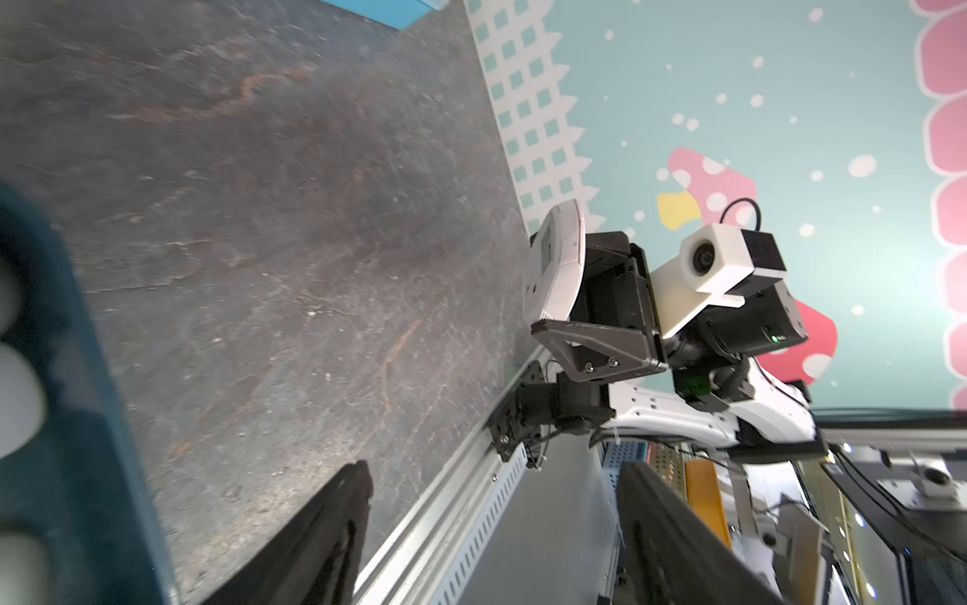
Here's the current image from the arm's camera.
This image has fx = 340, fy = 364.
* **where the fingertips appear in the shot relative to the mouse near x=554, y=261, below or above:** below
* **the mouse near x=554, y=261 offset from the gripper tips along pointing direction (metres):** 0.131
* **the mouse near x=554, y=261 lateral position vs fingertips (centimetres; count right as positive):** 4.1
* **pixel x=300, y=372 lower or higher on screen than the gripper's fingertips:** higher
